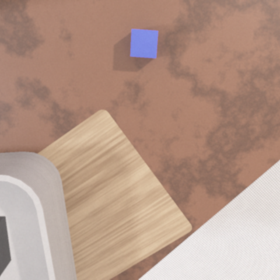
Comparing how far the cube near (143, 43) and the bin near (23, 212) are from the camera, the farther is the bin.
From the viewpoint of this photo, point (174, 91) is 415 millimeters away.
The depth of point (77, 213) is 471 millimeters.
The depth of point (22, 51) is 405 millimeters.
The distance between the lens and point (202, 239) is 1243 millimeters.
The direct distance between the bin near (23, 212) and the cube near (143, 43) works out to 311 millimeters.
